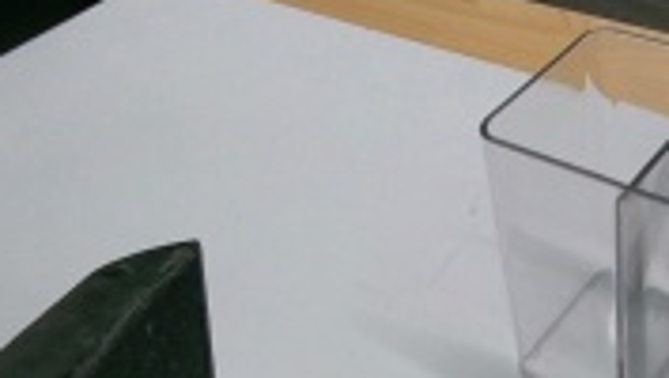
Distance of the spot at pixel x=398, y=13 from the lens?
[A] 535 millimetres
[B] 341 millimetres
[A] 535 millimetres
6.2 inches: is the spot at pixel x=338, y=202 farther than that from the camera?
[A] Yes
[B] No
[A] Yes
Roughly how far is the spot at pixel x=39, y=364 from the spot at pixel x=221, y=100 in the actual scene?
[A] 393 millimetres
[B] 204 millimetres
[A] 393 millimetres
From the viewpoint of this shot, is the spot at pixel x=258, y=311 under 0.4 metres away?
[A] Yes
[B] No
[A] Yes
